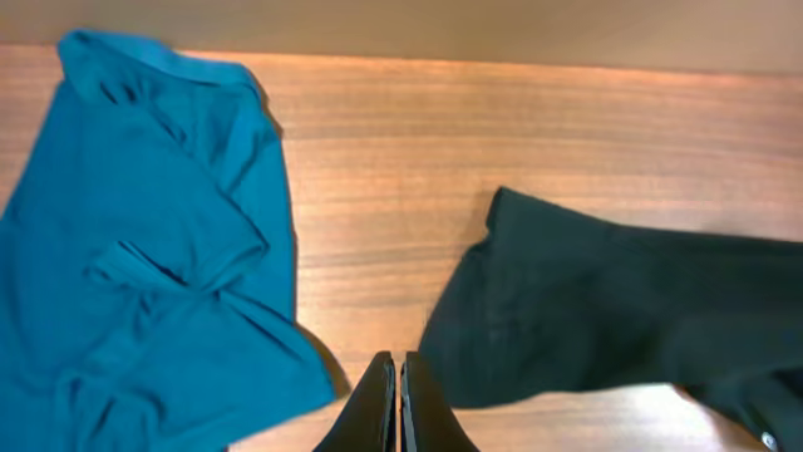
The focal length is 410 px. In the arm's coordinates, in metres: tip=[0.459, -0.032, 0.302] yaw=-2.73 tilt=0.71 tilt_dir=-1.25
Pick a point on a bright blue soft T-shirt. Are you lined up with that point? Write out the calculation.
Bright blue soft T-shirt: at (159, 359)
Where the gripper would land, going straight down: (377, 341)
Gap right in the picture ≈ -0.194 m
Gap up in the picture ≈ -0.018 m
Picture right, in the arm's axes = (cos(yaw), sin(yaw)) = (cos(-2.73), sin(-2.73)) = (-0.916, -0.400)
Picture up, in the arm's axes = (-sin(yaw), cos(yaw)) = (0.400, -0.916)
Move = gap right · picture right + gap up · picture up = -0.194 · (-0.916, -0.400) + (-0.018) · (0.400, -0.916) = (0.171, 0.094) m
Goal = tip + move = (0.459, -0.032) + (0.171, 0.094) = (0.630, 0.062) m
Length of the move = √(0.171² + 0.094²) = 0.195 m
Lined up (within 0.02 m)? 0.195 ≥ 0.02, so no
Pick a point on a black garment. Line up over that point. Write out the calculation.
Black garment: at (590, 305)
Where the gripper would land, going straight down: (377, 341)
Gap right in the picture ≈ 0.212 m
Gap up in the picture ≈ 0.034 m
Picture right, in the arm's axes = (cos(yaw), sin(yaw)) = (cos(-2.73), sin(-2.73)) = (-0.916, -0.400)
Picture up, in the arm's axes = (-sin(yaw), cos(yaw)) = (0.400, -0.916)
Move = gap right · picture right + gap up · picture up = 0.212 · (-0.916, -0.400) + 0.034 · (0.400, -0.916) = (-0.181, -0.116) m
Goal = tip + move = (0.459, -0.032) + (-0.181, -0.116) = (0.278, -0.148) m
Length of the move = √((-0.181)² + (-0.116)²) = 0.215 m
Lined up before the move (within 0.02 m)? 0.215 ≥ 0.02, so no
